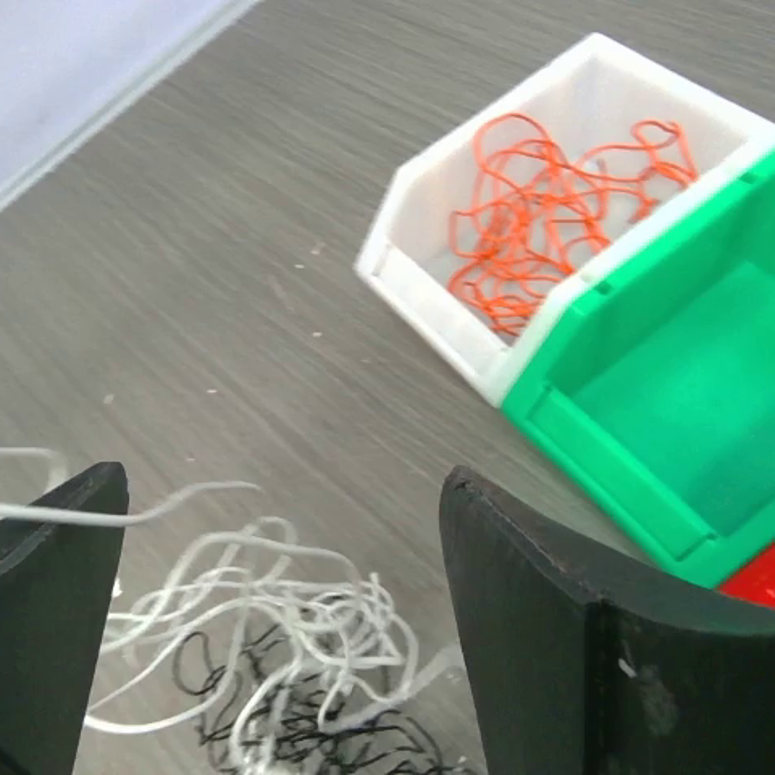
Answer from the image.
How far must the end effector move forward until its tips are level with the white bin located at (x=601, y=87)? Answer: 29.7cm
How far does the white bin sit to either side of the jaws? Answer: right by 17.7cm
